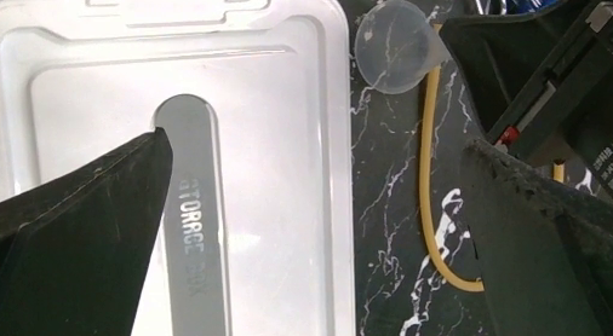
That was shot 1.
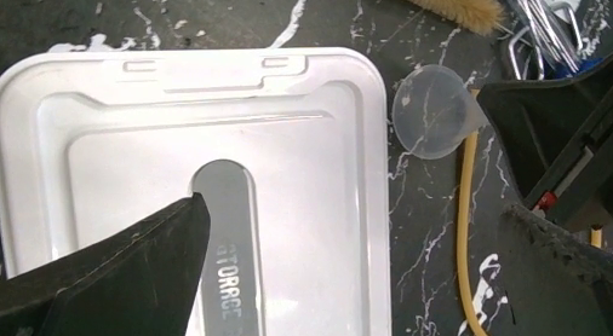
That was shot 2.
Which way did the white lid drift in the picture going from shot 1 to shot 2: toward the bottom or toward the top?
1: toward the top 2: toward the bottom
2

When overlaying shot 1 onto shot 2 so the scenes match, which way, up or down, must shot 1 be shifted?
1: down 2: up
1

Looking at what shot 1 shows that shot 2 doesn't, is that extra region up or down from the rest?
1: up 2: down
2

